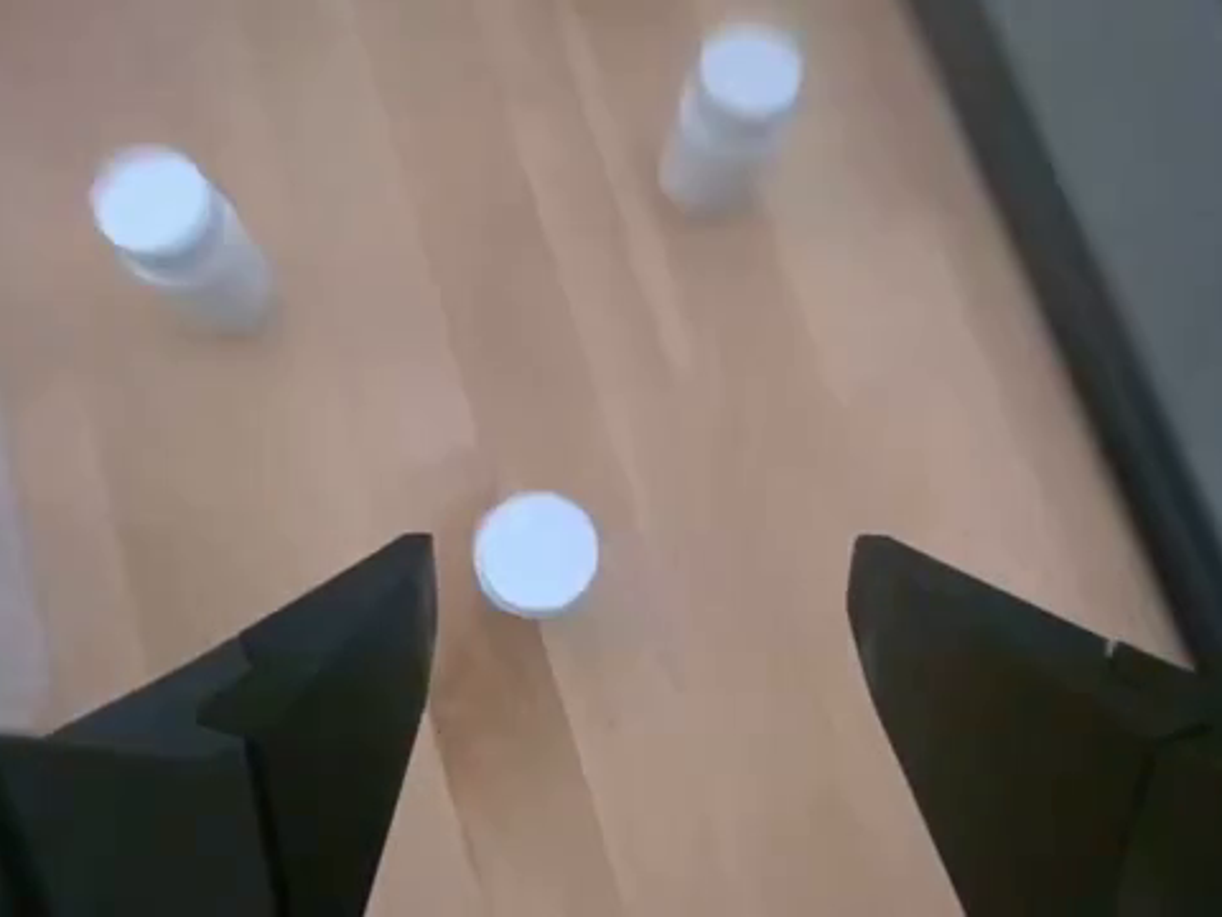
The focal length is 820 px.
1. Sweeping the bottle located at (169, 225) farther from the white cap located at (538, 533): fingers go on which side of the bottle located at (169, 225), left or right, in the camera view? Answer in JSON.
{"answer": "right"}
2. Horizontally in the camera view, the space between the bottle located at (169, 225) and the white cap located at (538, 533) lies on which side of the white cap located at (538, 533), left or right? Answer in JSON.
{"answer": "left"}
